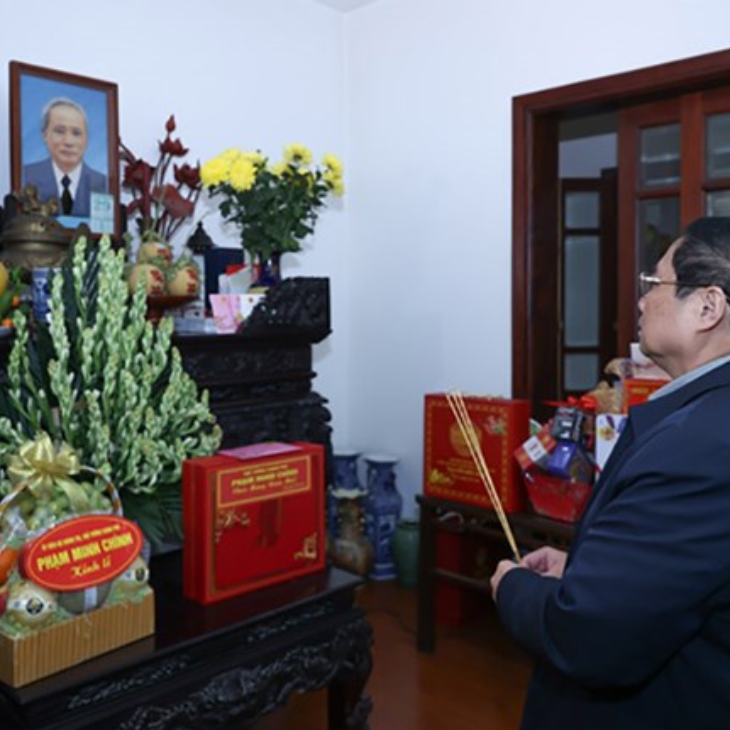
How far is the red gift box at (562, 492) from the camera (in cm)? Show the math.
Opposite edges: (522, 474), (590, 494)
Actual size ≈ 24.3 cm
Size in the image = √((590 - 522)² + (494 - 474)²) = 71 px
Focal length ≈ 790 px
Distance = focal length · actual size / size in the image = 790 · 24.3 / 71 = 270.4 cm
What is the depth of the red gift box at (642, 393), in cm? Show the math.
Opposite edges: (623, 383), (668, 383)
Actual size ≈ 13.9 cm
Size in the image = 668 - 623 = 45 px
Distance = focal length · actual size / size in the image = 790 · 13.9 / 45 = 244.0 cm
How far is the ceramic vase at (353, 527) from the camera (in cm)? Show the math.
Opposite edges: (356, 488), (356, 574)
Actual size ≈ 39.4 cm
Size in the image = 574 - 488 = 86 px
Distance = focal length · actual size / size in the image = 790 · 39.4 / 86 = 361.9 cm
